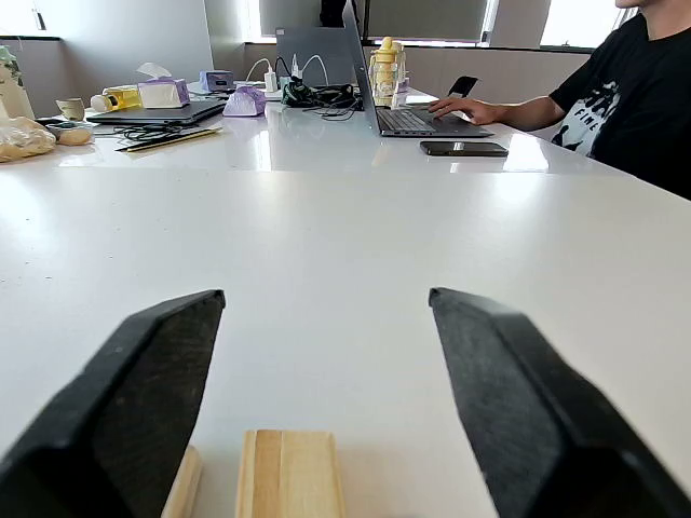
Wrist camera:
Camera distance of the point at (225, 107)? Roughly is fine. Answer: 0.84 m
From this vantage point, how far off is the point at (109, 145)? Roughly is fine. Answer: 0.56 m
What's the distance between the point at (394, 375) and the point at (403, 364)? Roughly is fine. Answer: 0.01 m
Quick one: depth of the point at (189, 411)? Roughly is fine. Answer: 0.08 m
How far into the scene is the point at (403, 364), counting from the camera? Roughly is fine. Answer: 0.18 m
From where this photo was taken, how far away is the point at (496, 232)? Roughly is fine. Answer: 0.32 m
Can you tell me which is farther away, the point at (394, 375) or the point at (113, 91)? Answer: the point at (113, 91)
